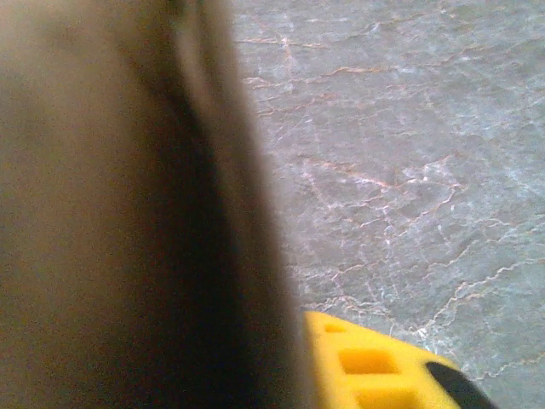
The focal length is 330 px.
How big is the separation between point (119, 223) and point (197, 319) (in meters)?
0.063

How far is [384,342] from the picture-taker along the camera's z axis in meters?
0.075

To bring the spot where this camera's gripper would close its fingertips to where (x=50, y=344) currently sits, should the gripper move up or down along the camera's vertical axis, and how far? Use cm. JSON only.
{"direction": "down", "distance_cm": 2.4}

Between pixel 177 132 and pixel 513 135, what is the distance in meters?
0.195

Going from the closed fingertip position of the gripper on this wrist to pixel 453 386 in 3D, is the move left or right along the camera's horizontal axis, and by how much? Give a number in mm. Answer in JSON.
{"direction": "right", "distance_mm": 32}

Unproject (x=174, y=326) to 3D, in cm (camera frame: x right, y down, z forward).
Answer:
(-4.3, 5.3, 14.1)

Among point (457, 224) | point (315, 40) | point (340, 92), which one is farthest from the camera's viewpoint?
point (315, 40)

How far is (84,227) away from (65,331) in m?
0.049

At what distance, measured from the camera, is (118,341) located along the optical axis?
0.448ft

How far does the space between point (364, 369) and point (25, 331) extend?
144 mm

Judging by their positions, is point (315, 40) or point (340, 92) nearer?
point (340, 92)

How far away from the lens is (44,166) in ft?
0.609

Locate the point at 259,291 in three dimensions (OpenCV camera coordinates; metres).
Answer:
(-0.007, 0.040, 0.147)

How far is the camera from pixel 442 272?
6.04 inches

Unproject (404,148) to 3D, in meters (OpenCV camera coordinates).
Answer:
(0.072, -0.030, 0.187)

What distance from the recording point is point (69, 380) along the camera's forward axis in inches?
5.11

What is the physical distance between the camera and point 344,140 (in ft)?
0.626

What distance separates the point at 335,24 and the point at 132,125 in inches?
6.30

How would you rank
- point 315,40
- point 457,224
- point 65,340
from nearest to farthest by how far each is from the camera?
point 65,340, point 457,224, point 315,40

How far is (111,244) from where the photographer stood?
159mm

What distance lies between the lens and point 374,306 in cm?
14.7

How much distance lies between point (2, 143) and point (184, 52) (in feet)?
0.413

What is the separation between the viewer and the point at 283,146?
0.190 metres

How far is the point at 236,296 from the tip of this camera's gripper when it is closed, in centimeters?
5.6

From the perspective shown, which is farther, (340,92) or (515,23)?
(515,23)

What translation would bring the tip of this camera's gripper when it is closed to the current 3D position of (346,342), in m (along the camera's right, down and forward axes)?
(0.015, -0.004, -0.021)

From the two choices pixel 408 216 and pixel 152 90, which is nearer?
pixel 408 216
